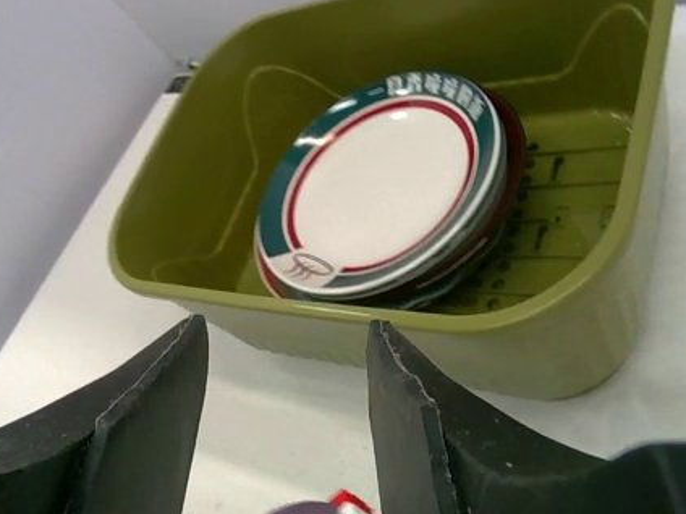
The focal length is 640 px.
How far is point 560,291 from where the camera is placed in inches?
11.30

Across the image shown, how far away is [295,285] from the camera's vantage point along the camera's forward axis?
1.462 feet

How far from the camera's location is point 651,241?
413 mm

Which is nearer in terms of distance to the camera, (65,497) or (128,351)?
(65,497)

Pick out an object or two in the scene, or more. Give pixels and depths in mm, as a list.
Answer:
- green bin [571, 337]: 330 mm

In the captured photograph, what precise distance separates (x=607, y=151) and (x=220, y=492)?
41.0cm

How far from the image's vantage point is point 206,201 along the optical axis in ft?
1.877

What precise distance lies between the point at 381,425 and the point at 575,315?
0.708ft

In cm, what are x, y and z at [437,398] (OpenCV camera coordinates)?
(1.4, 2.1, 9.5)

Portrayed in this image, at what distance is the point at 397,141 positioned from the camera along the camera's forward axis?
0.490 metres

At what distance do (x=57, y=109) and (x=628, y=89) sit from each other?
0.725 meters

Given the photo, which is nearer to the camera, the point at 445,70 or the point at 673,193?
the point at 673,193

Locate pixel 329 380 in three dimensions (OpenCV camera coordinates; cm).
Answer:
(-1.2, 10.3, 52.6)

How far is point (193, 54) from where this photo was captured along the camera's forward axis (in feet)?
3.129

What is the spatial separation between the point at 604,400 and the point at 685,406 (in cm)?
4.6

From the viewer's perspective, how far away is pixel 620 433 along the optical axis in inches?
15.67

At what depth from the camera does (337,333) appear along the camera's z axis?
0.393 m

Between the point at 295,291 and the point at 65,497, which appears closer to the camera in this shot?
the point at 65,497
